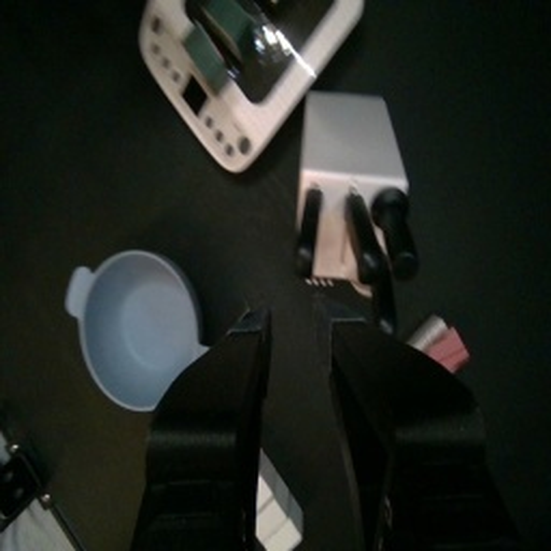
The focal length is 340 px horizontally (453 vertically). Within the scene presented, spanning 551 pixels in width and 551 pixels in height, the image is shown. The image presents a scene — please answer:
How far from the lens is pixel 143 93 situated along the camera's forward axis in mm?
368

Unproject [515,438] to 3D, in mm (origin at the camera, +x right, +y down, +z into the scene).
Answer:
(251, 126, 349)

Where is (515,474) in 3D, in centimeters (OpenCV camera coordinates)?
(25.2, 15.5, 35.0)

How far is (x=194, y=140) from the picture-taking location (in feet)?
1.195

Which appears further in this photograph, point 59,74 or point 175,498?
point 59,74

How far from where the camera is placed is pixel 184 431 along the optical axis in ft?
0.239

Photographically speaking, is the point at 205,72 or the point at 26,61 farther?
the point at 26,61

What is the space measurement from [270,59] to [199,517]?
1.026 feet

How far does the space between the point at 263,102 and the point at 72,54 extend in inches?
9.17

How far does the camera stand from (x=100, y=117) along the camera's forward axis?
1.235 ft

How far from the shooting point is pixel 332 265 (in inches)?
10.09

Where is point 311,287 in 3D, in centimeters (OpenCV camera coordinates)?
(3.8, 0.8, 36.3)

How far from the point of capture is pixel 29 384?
405mm

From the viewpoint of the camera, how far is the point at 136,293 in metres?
0.372

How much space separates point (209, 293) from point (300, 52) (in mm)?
205

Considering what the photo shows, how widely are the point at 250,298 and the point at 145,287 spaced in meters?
0.117

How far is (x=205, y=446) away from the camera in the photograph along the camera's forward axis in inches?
2.82

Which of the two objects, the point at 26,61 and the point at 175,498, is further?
the point at 26,61

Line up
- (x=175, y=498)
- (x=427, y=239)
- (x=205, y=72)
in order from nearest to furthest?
1. (x=175, y=498)
2. (x=205, y=72)
3. (x=427, y=239)

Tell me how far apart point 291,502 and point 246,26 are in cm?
35.3

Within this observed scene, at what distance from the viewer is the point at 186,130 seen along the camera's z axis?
1.196 ft

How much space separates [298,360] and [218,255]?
123 millimetres

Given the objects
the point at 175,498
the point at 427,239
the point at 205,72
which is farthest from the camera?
the point at 427,239
